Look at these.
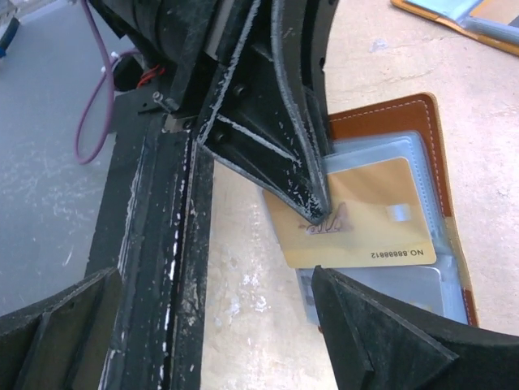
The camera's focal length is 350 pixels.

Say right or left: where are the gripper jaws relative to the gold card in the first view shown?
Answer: left
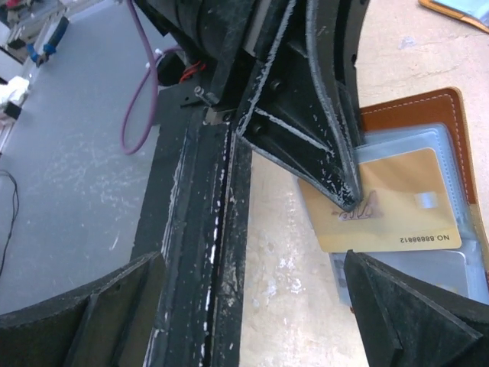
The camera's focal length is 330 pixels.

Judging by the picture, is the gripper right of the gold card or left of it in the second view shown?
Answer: left
